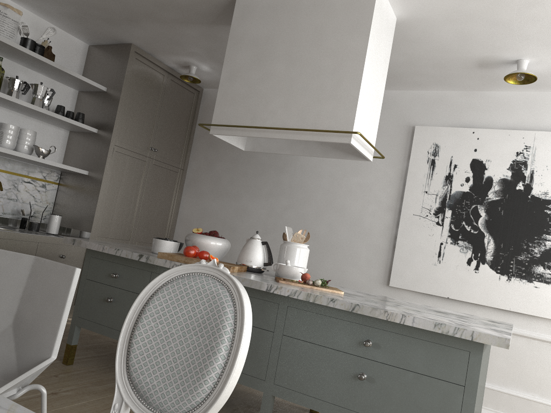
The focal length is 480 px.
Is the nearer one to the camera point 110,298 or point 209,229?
point 110,298

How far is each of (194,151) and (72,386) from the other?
9.55 ft

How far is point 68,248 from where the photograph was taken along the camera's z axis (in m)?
3.79

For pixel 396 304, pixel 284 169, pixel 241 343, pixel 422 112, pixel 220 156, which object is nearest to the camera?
pixel 241 343

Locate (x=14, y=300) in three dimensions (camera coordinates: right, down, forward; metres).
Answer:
(-0.73, 0.26, 1.34)

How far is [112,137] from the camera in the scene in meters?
4.03

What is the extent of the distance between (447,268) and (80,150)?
3.20m

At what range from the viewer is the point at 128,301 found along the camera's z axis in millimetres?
2605

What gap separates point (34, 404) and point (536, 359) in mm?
3109

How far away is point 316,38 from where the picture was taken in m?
2.65

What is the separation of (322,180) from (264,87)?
1621mm

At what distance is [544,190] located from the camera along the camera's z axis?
339cm

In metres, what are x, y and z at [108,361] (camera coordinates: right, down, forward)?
(-1.04, 0.96, 2.97)

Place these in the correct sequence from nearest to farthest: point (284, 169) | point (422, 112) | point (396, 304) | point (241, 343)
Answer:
point (241, 343) → point (396, 304) → point (422, 112) → point (284, 169)

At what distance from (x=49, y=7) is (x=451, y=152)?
3.31m

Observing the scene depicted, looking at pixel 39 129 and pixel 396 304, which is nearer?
pixel 396 304

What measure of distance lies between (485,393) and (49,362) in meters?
3.13

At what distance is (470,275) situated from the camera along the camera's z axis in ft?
11.6

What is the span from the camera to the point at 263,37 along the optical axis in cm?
281

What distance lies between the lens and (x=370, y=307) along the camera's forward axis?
1914mm

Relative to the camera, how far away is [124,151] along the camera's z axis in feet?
13.7

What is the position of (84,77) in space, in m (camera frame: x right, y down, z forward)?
(-1.57, -1.06, 3.93)

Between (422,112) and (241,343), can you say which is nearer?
(241,343)
